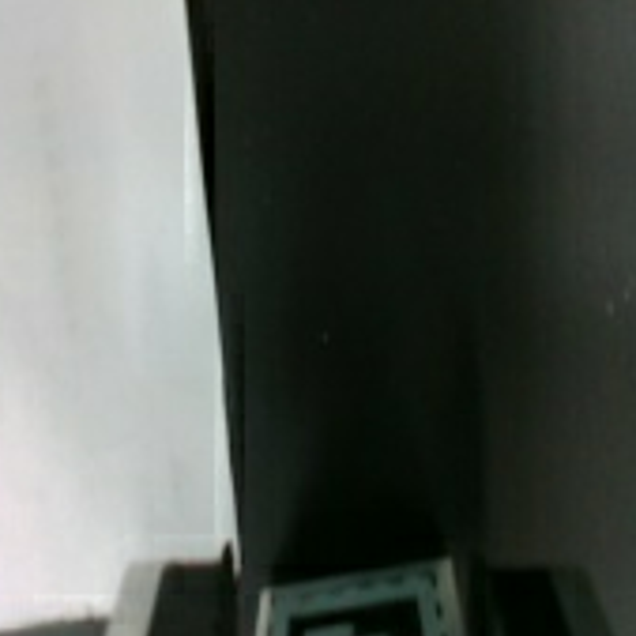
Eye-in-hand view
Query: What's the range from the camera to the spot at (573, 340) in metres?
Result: The spot at (573, 340) sits about 0.087 metres away.
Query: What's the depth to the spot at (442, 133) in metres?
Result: The depth is 0.084 metres.
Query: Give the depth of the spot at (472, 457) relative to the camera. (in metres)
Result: The depth is 0.091 metres.
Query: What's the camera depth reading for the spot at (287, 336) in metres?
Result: 0.090 metres from the camera.
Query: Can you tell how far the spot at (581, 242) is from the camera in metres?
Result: About 0.085 metres from the camera.
